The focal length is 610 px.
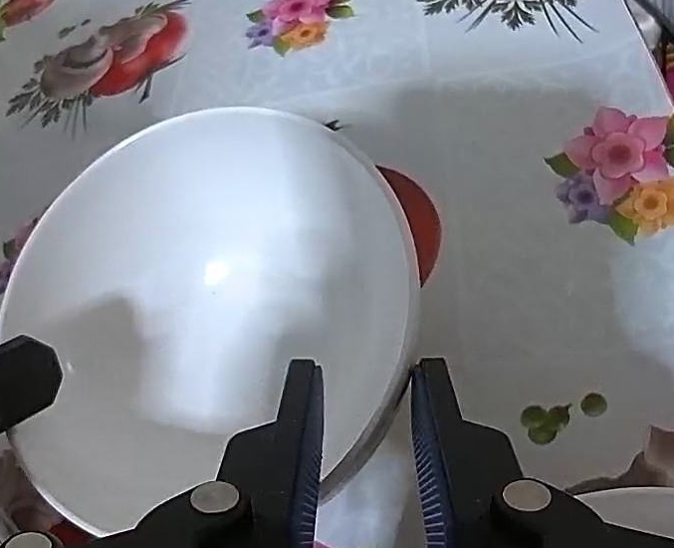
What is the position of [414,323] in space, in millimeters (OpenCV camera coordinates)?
(15, 10, 121)

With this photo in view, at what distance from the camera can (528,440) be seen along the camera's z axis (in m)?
0.17

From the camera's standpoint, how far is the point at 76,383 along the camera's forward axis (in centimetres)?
15.6

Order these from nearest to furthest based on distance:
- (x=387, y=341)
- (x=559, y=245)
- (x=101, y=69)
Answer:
(x=387, y=341) → (x=559, y=245) → (x=101, y=69)

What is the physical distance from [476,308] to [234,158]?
3.46 inches

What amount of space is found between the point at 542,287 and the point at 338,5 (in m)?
0.17

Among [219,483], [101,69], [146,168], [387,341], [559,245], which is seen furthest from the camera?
[101,69]

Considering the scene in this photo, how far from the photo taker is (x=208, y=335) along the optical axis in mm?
177

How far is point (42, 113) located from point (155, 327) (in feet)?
0.66

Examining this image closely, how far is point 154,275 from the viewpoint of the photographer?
0.17 metres

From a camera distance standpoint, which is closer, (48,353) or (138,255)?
(48,353)

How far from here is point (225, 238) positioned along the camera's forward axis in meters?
0.17

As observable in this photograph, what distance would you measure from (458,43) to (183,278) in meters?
0.15

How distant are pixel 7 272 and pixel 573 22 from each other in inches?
10.92

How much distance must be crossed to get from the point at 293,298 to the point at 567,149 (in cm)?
11.3

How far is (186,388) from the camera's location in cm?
17.2

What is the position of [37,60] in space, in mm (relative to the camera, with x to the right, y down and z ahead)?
(-191, -131, 337)

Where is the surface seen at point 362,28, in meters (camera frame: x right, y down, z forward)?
(0.011, -0.112, 0.265)

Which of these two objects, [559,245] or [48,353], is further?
[559,245]

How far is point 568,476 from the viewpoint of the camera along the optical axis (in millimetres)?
159

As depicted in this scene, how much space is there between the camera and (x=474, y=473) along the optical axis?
87 millimetres

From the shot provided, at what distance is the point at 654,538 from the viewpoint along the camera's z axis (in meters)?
0.07

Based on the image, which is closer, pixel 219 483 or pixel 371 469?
pixel 219 483
